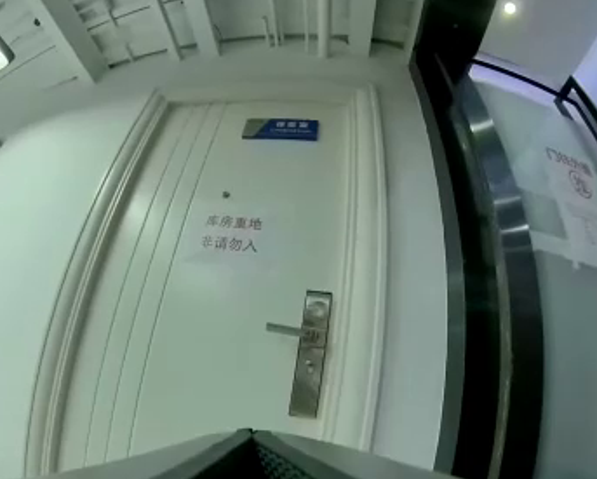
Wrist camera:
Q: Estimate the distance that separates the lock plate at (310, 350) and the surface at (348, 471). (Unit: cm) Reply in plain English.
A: Going straight from the lock plate at (310, 350) to the surface at (348, 471) covers 62.9 cm.
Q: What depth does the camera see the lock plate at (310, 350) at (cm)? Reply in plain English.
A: Relative to the camera, the lock plate at (310, 350) sits at a depth of 65.0 cm.
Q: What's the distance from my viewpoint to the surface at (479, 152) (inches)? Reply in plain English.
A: The surface at (479, 152) sits 31.5 in from the camera.
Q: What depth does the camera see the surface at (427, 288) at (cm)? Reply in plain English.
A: Measured from the camera, the surface at (427, 288) is 72.8 cm away.
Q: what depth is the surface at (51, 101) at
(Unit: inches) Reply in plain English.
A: Looking through the camera, the surface at (51, 101) is about 59.2 in away.
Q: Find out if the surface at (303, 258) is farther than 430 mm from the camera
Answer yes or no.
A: yes
